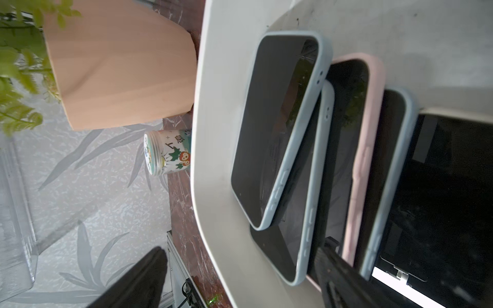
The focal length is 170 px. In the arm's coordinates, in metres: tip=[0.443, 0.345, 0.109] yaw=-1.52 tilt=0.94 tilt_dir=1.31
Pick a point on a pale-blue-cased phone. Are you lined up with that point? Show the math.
Pale-blue-cased phone: at (306, 213)
Where the gripper would land if lowered straight down: (300, 218)
Gap right in the picture ≈ 0.005 m
Gap up in the picture ≈ 0.007 m
Picture right, in the arm's axes = (cos(yaw), sin(yaw)) = (cos(-1.52), sin(-1.52)) = (0.051, -0.999)
Picture up, in the arm's axes = (-sin(yaw), cos(yaw)) = (0.999, 0.051)
Move = gap right * picture right + gap up * picture up = 0.005 * (0.051, -0.999) + 0.007 * (0.999, 0.051) = (0.007, -0.005) m
Target = tip + move = (0.443, 0.345) + (0.007, -0.005) = (0.450, 0.340) m
Length of the move = sqrt(0.007^2 + (-0.005)^2) = 0.009 m
Lined up (within 0.02 m)? 0.009 < 0.02, so yes
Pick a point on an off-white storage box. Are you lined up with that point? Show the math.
Off-white storage box: at (221, 133)
Where the gripper would land if lowered straight down: (300, 218)
Gap right in the picture ≈ -0.088 m
Gap up in the picture ≈ 0.053 m
Picture right, in the arm's axes = (cos(yaw), sin(yaw)) = (cos(-1.52), sin(-1.52)) = (0.051, -0.999)
Picture up, in the arm's axes = (-sin(yaw), cos(yaw)) = (0.999, 0.051)
Move = gap right * picture right + gap up * picture up = -0.088 * (0.051, -0.999) + 0.053 * (0.999, 0.051) = (0.048, 0.091) m
Target = tip + move = (0.443, 0.345) + (0.048, 0.091) = (0.491, 0.436) m
Length of the move = sqrt(0.048^2 + 0.091^2) = 0.103 m
Lined up (within 0.02 m)? 0.103 >= 0.02, so no
